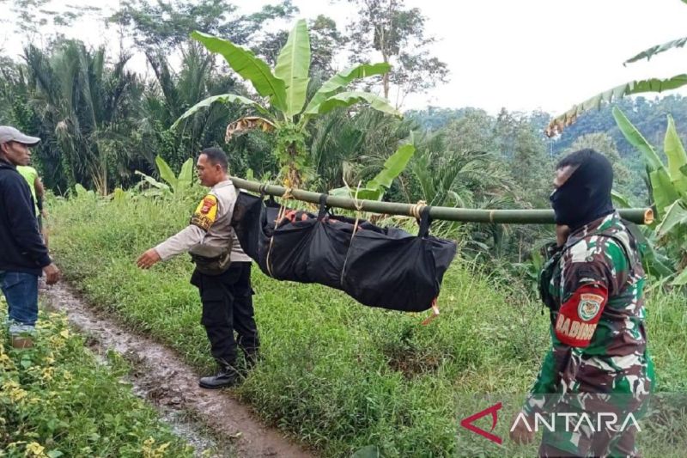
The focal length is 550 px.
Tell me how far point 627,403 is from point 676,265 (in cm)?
509

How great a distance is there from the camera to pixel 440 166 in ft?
32.4

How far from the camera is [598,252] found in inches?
68.6

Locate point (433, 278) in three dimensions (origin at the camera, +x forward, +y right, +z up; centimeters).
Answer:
(244, 40, -22)

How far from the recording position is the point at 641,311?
6.16ft

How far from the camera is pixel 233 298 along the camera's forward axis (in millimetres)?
3852

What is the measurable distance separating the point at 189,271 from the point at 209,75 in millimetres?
9349

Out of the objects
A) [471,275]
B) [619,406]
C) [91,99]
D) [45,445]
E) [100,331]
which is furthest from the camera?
[91,99]

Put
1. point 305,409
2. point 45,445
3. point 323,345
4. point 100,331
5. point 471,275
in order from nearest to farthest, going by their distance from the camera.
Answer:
1. point 45,445
2. point 305,409
3. point 323,345
4. point 100,331
5. point 471,275

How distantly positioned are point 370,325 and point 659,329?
2314mm

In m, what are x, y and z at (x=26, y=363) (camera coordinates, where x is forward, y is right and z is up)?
(3.15, -1.81, -0.77)

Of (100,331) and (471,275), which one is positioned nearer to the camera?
(100,331)

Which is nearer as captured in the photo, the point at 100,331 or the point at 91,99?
the point at 100,331

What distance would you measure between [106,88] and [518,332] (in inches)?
564

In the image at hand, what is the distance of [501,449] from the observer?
279 centimetres

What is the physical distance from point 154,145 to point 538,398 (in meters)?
13.5

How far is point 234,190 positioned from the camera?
3691mm

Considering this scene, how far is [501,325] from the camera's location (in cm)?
439

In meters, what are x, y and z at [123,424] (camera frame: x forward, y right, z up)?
(3.00, -1.19, -1.06)

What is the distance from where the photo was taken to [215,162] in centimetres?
364

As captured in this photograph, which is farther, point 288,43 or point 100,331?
point 288,43

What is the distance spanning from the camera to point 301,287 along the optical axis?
567 cm

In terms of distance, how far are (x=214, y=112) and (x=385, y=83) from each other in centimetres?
1005
